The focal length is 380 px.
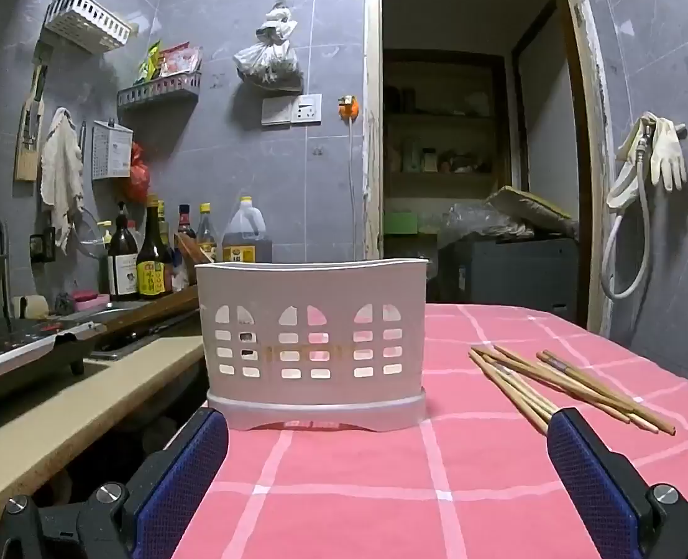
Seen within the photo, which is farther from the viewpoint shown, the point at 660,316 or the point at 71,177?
the point at 660,316

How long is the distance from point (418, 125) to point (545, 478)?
2317 mm

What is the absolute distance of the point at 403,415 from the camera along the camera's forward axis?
10.96 inches

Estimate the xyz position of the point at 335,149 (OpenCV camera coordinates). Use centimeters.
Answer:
(-2.7, -35.5, 100.3)

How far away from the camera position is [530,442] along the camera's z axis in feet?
0.766

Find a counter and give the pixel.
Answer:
(9, 443)

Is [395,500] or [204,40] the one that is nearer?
[395,500]

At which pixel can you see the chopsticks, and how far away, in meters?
(568,390), 0.308 meters

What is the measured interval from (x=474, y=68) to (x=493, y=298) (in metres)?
1.663

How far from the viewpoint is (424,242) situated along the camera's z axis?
2235mm

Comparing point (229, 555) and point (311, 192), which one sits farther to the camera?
point (311, 192)

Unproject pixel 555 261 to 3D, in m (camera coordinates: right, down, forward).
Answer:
(0.830, -0.083, 1.343)

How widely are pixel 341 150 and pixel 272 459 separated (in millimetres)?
904

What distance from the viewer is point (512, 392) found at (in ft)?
1.036

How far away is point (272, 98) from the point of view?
99.0 cm

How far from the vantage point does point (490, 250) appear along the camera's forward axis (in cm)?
134.4

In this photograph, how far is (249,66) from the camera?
0.898 metres

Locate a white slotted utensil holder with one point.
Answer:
(314,347)

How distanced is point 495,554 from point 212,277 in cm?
25.6

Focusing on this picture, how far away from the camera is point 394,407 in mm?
276
